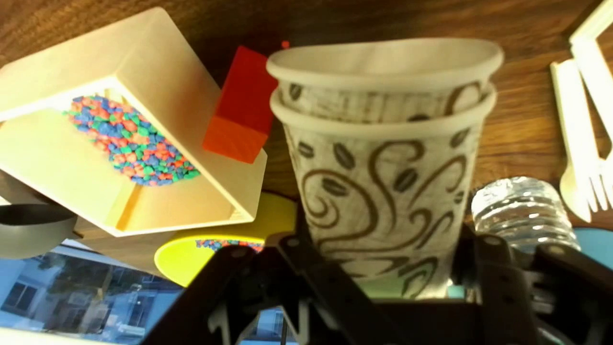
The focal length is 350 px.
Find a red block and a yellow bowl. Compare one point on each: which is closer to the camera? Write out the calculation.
Red block: at (237, 134), depth ≈ 17.8 cm
Yellow bowl: at (184, 254), depth ≈ 34.8 cm
Depths: 17.8 < 34.8
Closer: red block
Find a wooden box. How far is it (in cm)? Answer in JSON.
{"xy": [132, 61], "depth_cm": 16.6}
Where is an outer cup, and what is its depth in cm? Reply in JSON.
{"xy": [384, 173], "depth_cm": 10.0}
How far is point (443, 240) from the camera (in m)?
0.121
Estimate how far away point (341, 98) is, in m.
0.090
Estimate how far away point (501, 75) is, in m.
0.202
